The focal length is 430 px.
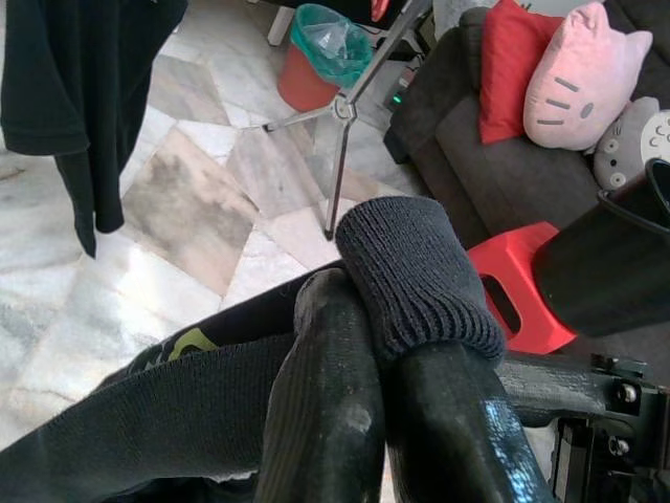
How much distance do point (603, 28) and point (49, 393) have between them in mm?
1511

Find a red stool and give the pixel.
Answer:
[523,294]

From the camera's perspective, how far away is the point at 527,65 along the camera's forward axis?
3.766 feet

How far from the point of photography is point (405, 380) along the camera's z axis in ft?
0.201

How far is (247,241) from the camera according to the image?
3.659 ft

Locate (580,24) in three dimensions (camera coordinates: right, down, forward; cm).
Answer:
(61.6, -57.7, 108.2)

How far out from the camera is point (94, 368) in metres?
0.814

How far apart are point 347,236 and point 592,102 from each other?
1.331 meters

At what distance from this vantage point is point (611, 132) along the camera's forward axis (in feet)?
4.247

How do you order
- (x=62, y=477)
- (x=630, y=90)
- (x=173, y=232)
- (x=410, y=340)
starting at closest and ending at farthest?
(x=410, y=340) < (x=62, y=477) < (x=173, y=232) < (x=630, y=90)

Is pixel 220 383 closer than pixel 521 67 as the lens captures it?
Yes

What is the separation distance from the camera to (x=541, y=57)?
3.779ft

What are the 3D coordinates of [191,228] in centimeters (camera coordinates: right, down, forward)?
(-37.3, -5.1, 105.1)

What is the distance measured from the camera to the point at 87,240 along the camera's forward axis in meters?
0.821

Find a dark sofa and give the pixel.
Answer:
(471, 137)

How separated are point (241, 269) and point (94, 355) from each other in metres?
0.372

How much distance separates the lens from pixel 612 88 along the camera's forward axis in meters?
1.179

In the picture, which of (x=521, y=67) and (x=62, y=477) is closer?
(x=62, y=477)

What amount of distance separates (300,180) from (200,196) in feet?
1.099
